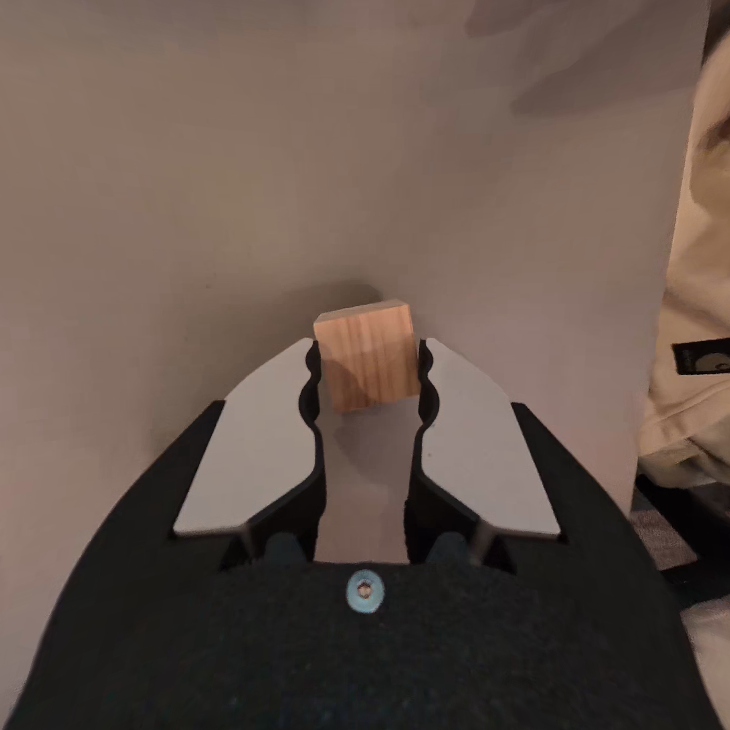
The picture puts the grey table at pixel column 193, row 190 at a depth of 167 mm.
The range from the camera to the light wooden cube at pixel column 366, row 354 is 130 mm.
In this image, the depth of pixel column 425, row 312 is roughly 179 mm.
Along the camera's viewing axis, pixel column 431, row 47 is 151 mm out.
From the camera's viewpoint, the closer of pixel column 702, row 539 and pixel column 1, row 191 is pixel column 1, row 191.
